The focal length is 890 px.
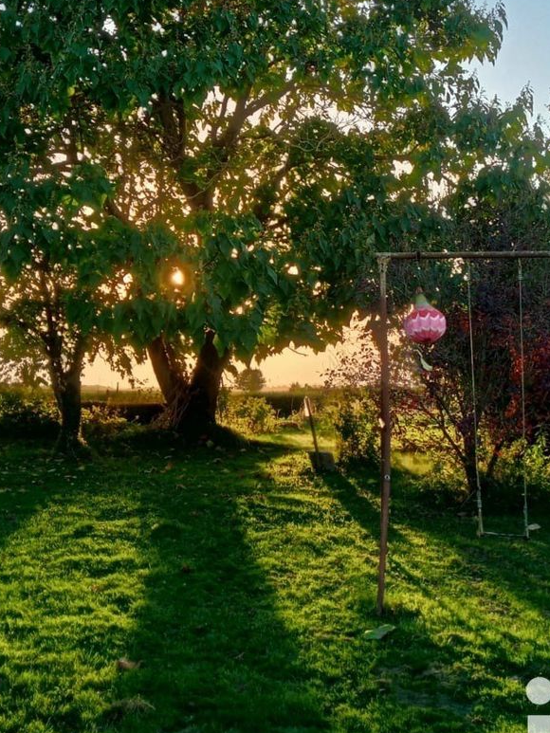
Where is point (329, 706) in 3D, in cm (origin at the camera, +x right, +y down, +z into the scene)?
(35, 218, 603)

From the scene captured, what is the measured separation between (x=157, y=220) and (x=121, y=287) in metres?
1.83

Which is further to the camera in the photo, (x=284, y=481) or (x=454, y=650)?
(x=284, y=481)

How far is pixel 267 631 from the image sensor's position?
7.50 metres

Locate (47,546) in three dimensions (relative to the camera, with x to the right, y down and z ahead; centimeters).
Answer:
(-251, 197, 1013)

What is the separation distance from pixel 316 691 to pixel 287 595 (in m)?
2.36

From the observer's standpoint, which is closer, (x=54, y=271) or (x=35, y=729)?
(x=35, y=729)

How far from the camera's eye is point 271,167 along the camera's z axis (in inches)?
644

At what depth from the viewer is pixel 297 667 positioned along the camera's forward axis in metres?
6.68

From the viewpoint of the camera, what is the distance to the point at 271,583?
8.94 meters

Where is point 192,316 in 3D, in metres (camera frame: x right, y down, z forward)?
(-1.23, -0.76, 13.33)

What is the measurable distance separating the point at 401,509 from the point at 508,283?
3581 mm

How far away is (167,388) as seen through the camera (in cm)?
1951

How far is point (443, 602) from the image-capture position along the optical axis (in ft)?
27.6

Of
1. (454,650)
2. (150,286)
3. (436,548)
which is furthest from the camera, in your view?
(150,286)

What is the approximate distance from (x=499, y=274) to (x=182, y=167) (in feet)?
18.8

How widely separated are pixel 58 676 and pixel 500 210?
9.54 meters

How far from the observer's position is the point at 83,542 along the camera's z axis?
10307 millimetres

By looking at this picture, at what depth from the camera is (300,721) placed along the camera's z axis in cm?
579

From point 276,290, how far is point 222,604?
7.16 metres

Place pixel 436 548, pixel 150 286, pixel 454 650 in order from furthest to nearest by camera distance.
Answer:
pixel 150 286 > pixel 436 548 > pixel 454 650

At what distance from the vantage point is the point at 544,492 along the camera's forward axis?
13.9 meters

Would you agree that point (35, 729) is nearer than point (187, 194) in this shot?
Yes
